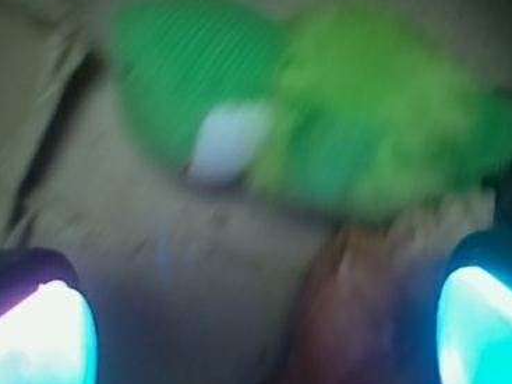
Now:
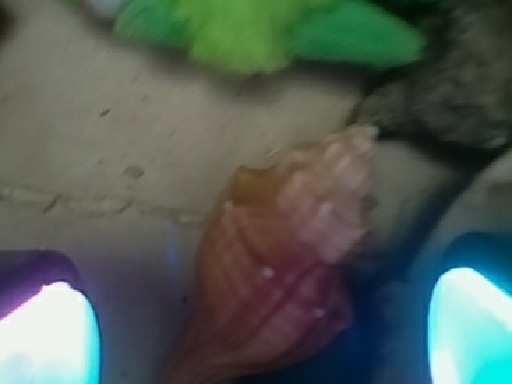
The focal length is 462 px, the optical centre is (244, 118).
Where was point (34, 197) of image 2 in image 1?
[119, 242]
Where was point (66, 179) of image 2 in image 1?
[152, 225]
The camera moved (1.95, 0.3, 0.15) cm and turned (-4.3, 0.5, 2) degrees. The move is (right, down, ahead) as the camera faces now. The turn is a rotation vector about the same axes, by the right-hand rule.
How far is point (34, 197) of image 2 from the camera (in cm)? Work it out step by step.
Match in image 1: (119, 242)
Lens distortion: small
Corrected for the turn = (119, 242) rotated by (4.3, -0.5, -2) degrees = (121, 210)
Shift in x = 121 - 34 = 87 px
Pixels from centre = 121 - 244 = -123 px
Depth = (focal length * move right - pixels from centre * move ahead) / shift = (462 * 1.95 - (-123) * 0.15) / 87 = (900.9 - (-18.45)) / 87 = 919.35 / 87 = 10.6 cm
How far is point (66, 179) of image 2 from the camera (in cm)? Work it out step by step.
Match in image 1: (152, 225)
Lens distortion: small
Corrected for the turn = (152, 225) rotated by (4.3, -0.5, -2) degrees = (152, 192)
Shift in x = 152 - 66 = 86 px
Pixels from centre = 152 - 244 = -92 px
Depth = (focal length * move right - pixels from centre * move ahead) / shift = (462 * 1.95 - (-92) * 0.15) / 86 = (900.9 - (-13.8)) / 86 = 914.7 / 86 = 10.6 cm
